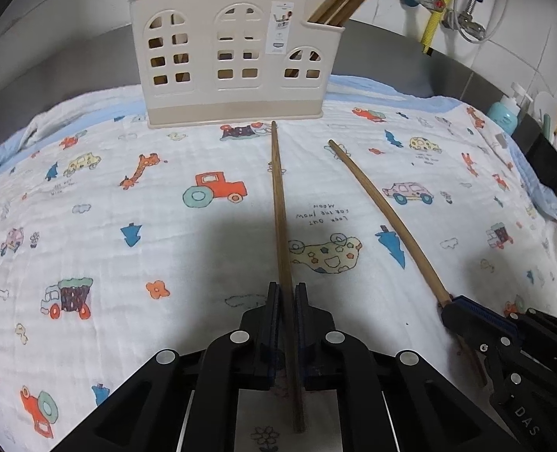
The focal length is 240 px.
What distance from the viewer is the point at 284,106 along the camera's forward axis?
22.3 centimetres

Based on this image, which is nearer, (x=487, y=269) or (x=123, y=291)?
(x=123, y=291)

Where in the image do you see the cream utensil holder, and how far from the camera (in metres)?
[235, 59], 0.170 metres

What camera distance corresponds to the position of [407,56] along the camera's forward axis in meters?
0.30

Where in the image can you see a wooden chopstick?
(280, 210)

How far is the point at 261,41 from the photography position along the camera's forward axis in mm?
160

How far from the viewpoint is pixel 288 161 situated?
19.2cm

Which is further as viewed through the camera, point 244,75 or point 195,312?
point 244,75

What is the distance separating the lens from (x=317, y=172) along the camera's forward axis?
0.19 metres

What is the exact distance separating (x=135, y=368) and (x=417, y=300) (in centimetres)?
17.0

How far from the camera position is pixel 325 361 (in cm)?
7.0

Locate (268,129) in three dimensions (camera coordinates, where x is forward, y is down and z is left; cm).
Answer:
(21.7, -9.2, 1.0)

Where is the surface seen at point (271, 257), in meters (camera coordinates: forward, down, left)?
(0.140, 0.019, 0.004)

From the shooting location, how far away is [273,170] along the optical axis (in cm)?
18.2

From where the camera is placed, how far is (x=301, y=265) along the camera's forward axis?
138mm

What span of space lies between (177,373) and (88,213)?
0.494 ft

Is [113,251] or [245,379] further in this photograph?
[113,251]

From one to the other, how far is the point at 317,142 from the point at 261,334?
0.18m

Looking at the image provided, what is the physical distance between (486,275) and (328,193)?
157 mm
